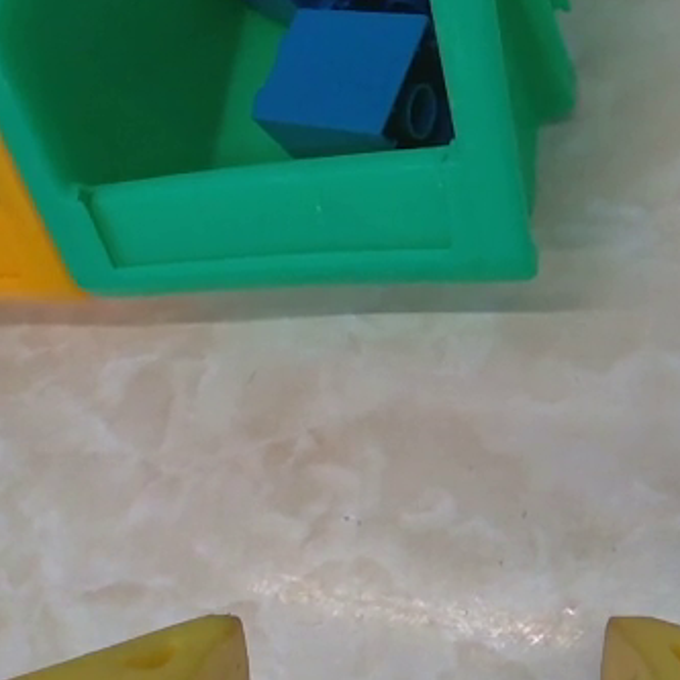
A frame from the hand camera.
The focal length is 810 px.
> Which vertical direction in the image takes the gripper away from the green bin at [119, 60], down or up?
down
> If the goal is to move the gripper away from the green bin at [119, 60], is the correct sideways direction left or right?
right
